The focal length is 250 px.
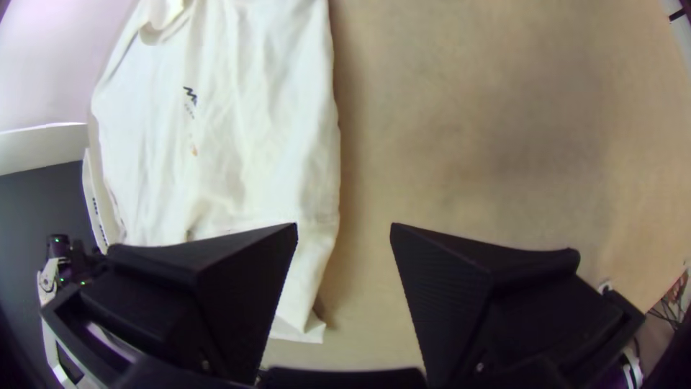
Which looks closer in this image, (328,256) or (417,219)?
(417,219)

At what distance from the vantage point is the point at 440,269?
6.2 centimetres

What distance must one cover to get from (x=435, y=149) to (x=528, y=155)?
0.195ft

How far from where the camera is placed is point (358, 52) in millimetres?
145

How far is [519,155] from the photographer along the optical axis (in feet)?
0.390

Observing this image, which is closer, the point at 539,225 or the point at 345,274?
the point at 539,225

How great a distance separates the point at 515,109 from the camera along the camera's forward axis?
0.116m

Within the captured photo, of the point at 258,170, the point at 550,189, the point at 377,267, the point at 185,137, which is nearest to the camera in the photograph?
the point at 550,189

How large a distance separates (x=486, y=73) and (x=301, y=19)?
0.131 m

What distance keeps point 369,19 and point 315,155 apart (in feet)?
0.316

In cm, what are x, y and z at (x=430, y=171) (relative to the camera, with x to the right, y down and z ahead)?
(5.0, 0.3, 14.0)

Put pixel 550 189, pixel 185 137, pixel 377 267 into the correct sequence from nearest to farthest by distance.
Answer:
1. pixel 550 189
2. pixel 377 267
3. pixel 185 137

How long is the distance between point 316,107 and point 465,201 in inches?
4.36

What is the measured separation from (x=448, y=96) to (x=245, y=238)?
0.410 feet

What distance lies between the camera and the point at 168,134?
23.4cm

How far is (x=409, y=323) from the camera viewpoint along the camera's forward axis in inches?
6.21

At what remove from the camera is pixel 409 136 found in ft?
0.466

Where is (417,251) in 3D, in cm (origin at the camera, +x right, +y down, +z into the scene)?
(2.4, 3.0, 7.9)

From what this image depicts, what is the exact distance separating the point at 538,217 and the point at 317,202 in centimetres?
14.7

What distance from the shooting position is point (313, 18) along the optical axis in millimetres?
153

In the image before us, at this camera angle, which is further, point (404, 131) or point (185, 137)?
point (185, 137)

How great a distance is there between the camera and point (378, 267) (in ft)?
0.527

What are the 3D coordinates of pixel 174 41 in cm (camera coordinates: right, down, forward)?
(-20.8, -15.0, 21.8)
